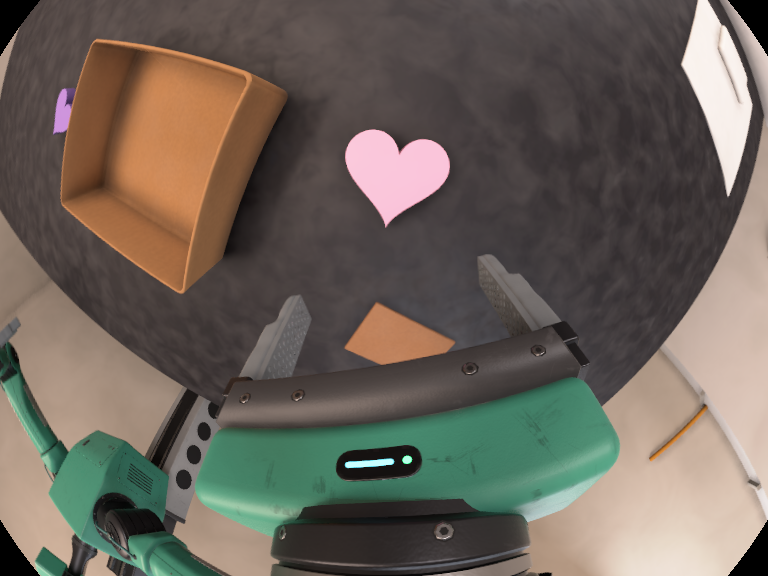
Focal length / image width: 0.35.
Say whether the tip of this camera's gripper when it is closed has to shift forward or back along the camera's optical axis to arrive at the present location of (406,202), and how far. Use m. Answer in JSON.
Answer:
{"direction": "forward", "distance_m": 0.090}

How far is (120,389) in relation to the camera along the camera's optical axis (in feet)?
3.673

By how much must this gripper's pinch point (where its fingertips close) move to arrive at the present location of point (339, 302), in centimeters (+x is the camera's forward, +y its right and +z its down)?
(17.2, -6.0, 1.7)

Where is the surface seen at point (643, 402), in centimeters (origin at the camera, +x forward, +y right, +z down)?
(89.5, 142.4, 62.8)

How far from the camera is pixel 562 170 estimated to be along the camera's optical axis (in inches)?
9.87

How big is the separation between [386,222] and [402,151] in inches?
2.86

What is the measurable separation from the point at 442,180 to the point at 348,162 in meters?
0.092

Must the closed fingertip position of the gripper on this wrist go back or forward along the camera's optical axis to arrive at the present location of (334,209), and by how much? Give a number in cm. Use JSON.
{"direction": "forward", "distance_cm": 11.4}

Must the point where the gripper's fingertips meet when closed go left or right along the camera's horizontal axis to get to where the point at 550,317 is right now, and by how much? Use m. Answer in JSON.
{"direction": "right", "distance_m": 0.062}

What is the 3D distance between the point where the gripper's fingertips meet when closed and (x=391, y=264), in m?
0.150

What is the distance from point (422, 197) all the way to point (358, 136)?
8.6 cm

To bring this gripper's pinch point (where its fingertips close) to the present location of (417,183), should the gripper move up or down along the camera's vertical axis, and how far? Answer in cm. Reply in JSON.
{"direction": "up", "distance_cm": 10.1}

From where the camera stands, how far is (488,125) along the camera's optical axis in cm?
23.3

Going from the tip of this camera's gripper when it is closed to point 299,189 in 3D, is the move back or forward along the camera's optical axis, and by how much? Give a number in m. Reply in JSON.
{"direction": "forward", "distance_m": 0.102}

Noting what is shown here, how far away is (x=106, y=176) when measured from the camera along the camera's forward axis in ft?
0.739

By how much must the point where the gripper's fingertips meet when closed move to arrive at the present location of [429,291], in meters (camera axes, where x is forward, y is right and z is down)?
(0.165, 0.052, 0.003)

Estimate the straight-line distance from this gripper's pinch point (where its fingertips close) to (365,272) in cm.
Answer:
15.5

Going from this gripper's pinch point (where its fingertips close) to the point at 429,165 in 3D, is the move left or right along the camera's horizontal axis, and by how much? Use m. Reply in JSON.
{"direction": "right", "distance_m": 0.040}

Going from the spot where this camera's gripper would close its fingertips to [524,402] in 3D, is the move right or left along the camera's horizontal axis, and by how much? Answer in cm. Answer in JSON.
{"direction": "right", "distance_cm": 2.9}

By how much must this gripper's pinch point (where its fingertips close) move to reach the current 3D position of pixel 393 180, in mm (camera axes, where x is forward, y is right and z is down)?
(79, 5, -103)
